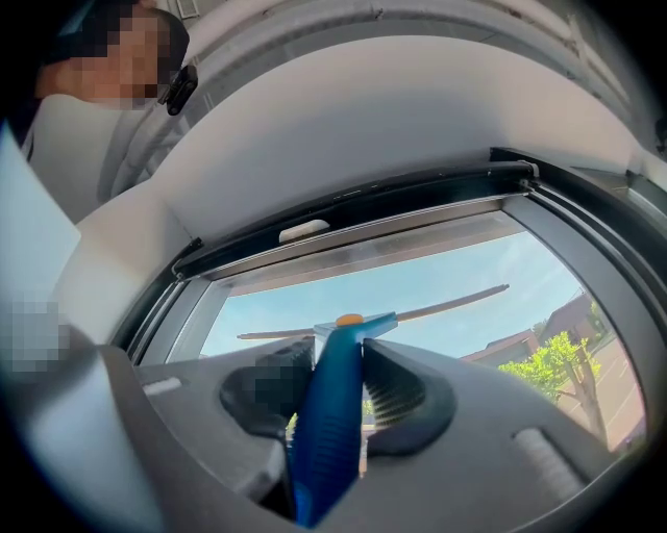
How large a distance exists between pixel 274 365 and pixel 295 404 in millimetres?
32

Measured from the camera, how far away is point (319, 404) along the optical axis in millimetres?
69

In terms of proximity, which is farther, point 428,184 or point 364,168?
point 364,168

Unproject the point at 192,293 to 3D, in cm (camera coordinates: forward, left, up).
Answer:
(32.9, 39.1, -7.6)

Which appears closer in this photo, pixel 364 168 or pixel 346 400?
pixel 346 400

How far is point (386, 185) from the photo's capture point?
19.1 centimetres

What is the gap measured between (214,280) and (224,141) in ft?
1.20

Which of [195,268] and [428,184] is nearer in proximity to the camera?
[428,184]

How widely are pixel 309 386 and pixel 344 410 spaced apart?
0.091ft

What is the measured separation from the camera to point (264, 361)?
0.06 meters

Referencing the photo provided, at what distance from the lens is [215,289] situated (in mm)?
407

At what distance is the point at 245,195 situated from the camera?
1.062 feet

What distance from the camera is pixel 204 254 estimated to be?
0.896 feet

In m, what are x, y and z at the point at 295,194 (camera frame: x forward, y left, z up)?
(0.325, 0.095, 0.156)

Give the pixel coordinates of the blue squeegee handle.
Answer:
(324,427)

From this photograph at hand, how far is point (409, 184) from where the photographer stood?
183 mm

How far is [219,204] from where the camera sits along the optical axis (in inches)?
13.22

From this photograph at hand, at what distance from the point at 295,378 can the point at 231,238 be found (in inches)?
10.91
